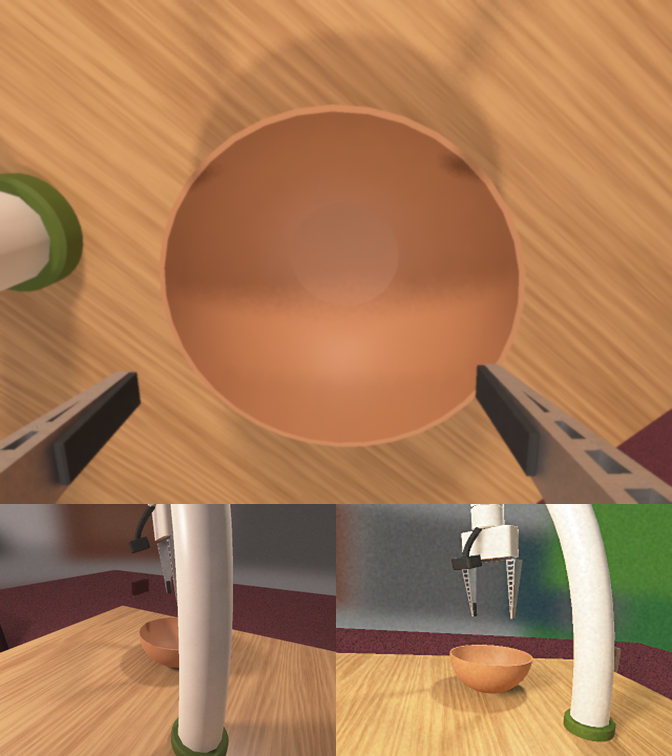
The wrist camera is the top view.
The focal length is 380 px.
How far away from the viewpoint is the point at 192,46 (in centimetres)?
24.9

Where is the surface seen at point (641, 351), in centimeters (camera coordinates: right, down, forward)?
(23.1, 7.6, 28.5)

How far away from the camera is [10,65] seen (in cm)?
26.3

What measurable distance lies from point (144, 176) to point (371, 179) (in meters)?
0.167

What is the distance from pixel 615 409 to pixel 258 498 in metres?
0.322

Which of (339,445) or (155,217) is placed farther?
(155,217)

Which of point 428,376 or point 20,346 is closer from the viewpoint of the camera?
point 428,376

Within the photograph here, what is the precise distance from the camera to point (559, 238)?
0.871ft

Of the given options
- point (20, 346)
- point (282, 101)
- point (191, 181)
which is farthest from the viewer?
point (20, 346)

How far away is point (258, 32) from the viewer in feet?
0.800

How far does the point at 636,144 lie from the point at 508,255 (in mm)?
134

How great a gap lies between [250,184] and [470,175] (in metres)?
0.131

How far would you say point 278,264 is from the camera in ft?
0.922

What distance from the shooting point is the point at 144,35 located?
250 mm

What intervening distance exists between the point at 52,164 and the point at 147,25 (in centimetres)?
12.6

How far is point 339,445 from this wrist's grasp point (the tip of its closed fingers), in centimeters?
14.0

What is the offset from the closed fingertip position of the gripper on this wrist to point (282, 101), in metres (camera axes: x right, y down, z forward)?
(-0.027, -0.142, 0.138)

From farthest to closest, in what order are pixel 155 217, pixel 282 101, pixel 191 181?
1. pixel 155 217
2. pixel 282 101
3. pixel 191 181

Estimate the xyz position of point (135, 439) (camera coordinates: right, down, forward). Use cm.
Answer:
(-18.7, 17.4, 35.0)

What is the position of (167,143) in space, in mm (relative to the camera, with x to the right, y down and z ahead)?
(-121, -78, 269)

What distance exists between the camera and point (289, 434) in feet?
0.763

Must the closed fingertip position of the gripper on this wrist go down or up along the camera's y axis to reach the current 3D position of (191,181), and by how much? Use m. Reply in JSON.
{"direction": "up", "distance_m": 0.077}

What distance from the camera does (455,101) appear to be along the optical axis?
0.806 feet

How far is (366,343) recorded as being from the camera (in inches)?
11.09

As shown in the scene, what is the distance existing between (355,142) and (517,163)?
11.5 cm

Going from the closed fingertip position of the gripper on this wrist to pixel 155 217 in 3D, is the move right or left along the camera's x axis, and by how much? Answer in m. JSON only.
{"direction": "left", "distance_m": 0.127}

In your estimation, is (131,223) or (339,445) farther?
(131,223)
